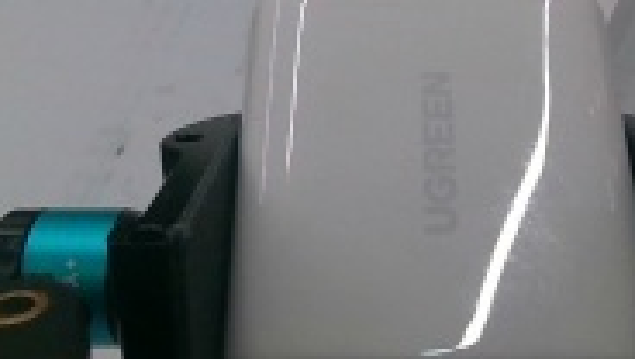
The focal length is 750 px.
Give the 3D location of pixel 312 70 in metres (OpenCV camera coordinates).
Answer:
(-0.001, -0.015, 0.100)

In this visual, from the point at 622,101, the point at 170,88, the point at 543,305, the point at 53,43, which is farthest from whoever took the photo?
the point at 53,43

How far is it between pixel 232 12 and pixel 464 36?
0.24 metres

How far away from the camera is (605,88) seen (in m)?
0.10

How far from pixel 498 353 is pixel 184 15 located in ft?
0.91

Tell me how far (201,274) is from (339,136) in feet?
0.09

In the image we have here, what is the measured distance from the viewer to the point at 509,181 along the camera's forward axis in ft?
0.30

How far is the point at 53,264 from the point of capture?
3.33 inches

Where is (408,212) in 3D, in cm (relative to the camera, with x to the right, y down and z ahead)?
(1.1, 0.4, 9.1)

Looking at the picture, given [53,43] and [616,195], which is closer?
[616,195]

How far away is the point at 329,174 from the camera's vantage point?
9.4cm

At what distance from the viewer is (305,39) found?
102 mm

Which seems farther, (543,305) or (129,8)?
(129,8)

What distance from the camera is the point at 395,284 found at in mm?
88

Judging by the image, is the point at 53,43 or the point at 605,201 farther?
the point at 53,43

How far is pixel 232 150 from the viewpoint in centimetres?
9.9

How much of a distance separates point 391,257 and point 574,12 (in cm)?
4.4

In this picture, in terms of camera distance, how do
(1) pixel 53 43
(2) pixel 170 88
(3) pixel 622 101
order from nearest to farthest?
(3) pixel 622 101 < (2) pixel 170 88 < (1) pixel 53 43

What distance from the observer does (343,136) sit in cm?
9.6

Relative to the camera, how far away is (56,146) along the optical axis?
1.013 ft

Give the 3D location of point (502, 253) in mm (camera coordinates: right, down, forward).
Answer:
(22, 9, 88)

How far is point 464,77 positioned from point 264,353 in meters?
0.04

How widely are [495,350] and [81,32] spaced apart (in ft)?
0.98
